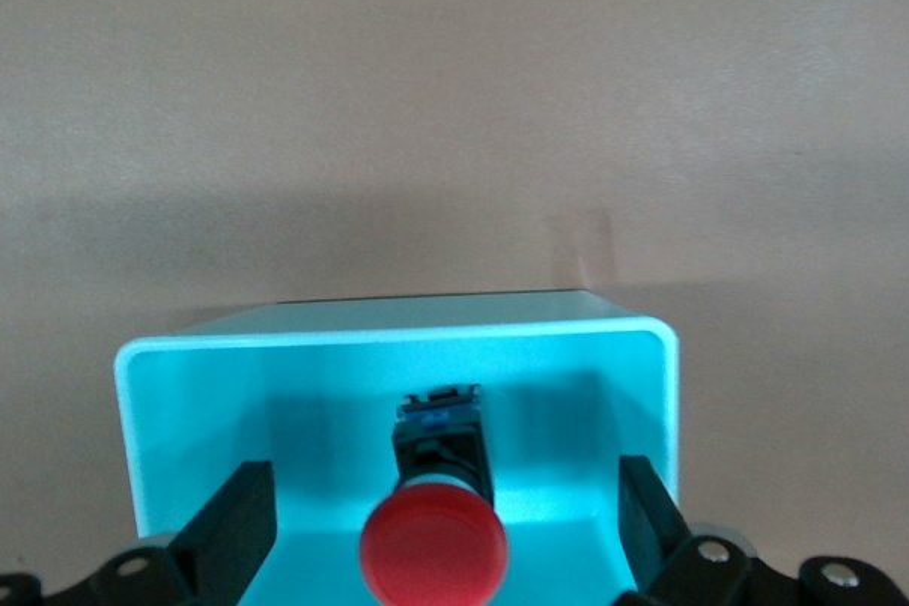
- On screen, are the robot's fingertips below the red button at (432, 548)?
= no
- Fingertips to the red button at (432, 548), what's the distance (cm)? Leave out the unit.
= 2.0
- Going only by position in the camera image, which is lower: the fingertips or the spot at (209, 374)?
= the fingertips
